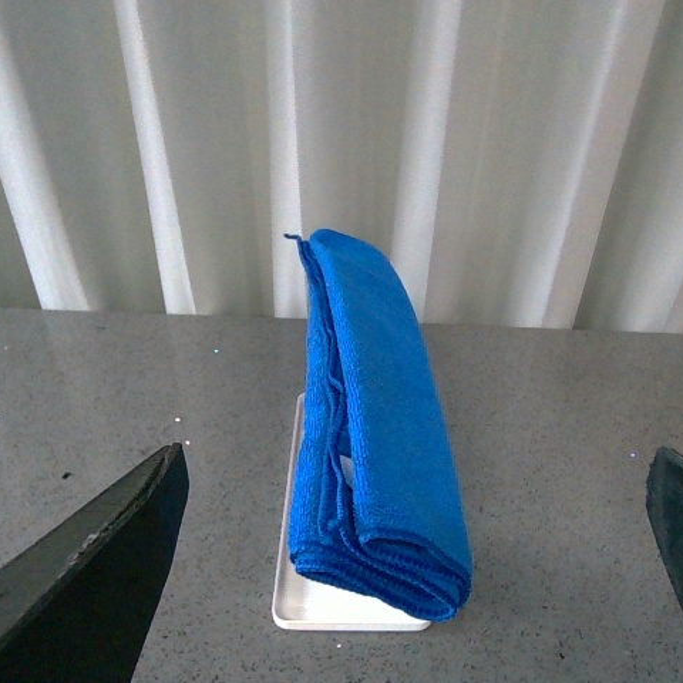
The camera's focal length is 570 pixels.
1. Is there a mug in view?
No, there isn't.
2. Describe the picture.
A folded blue towel is draped over a white object on a speckled grey surface, with a pale curtain behind and dark gripper fingers at the left and right edges.
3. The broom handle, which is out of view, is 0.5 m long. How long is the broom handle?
0.5 m
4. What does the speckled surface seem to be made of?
It looks like stone or a stone-like material.
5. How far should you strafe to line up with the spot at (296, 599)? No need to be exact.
Left: 51mm
